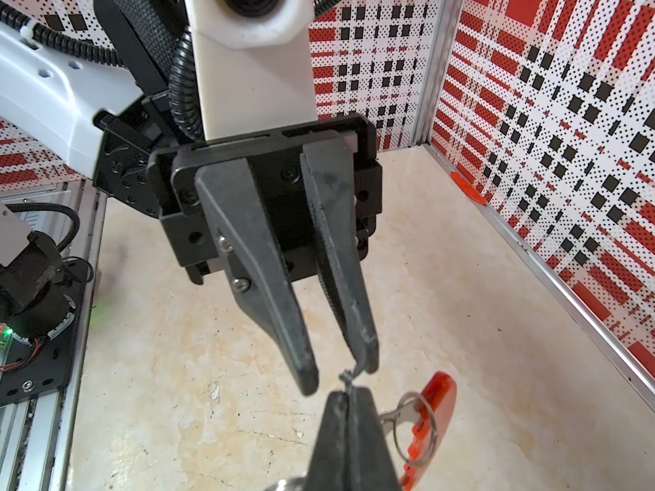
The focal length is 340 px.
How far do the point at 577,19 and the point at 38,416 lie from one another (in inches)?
34.51

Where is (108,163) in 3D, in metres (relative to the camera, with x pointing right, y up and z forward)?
(-0.142, 0.050, 0.226)

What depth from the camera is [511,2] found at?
560mm

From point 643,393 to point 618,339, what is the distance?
86mm

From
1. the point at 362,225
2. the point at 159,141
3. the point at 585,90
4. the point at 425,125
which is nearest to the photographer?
the point at 362,225

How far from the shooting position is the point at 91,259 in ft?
1.892

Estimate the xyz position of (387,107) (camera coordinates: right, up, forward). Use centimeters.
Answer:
(15.1, 31.9, 80.7)

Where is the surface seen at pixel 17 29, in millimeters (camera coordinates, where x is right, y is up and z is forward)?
(-190, 126, 214)

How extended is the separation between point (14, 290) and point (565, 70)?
0.791m

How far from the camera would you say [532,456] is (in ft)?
1.334

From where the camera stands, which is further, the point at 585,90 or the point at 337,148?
the point at 585,90

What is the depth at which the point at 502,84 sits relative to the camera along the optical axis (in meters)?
0.623

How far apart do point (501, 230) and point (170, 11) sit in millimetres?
687

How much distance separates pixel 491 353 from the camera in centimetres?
48.9

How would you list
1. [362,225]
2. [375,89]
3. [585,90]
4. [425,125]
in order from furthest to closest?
[425,125] > [375,89] > [585,90] > [362,225]

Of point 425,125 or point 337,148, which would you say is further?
point 425,125

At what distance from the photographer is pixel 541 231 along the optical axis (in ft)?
2.070

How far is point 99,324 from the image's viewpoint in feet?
1.659

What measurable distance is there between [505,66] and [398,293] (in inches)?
17.95

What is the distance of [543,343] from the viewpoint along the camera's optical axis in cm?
50.0

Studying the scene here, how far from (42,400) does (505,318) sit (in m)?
0.637

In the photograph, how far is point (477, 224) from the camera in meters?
0.660

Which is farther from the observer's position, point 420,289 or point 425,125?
point 425,125
